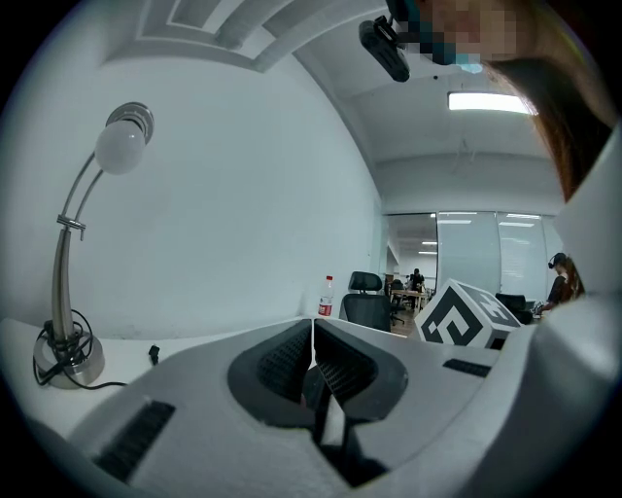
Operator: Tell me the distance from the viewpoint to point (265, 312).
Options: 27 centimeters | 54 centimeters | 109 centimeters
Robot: 54 centimeters
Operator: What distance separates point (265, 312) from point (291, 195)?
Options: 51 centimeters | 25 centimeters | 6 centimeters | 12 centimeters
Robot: 51 centimeters
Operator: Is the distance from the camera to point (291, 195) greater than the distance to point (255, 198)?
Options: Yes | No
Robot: Yes
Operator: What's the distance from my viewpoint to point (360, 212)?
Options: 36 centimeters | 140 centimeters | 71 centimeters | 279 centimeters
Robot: 140 centimeters
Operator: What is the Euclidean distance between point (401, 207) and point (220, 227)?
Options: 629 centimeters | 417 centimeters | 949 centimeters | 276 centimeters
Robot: 276 centimeters
